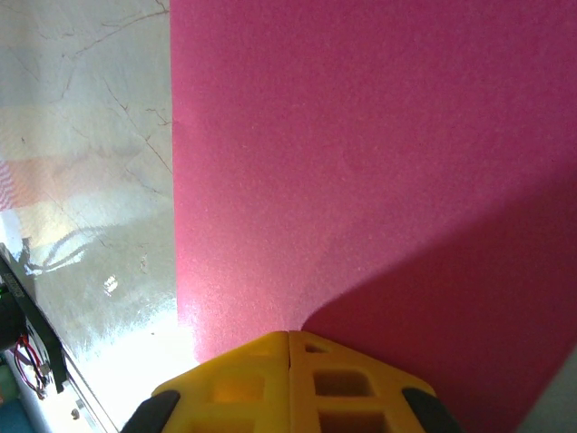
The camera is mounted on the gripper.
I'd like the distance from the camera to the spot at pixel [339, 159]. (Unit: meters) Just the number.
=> 0.069
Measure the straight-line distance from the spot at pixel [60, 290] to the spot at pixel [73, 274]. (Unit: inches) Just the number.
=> 1.9
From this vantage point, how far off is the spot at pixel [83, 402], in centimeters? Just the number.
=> 30.2
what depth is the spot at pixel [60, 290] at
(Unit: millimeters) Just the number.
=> 249
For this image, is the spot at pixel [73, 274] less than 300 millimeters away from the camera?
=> Yep
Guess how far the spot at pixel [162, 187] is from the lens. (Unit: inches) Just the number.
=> 4.6
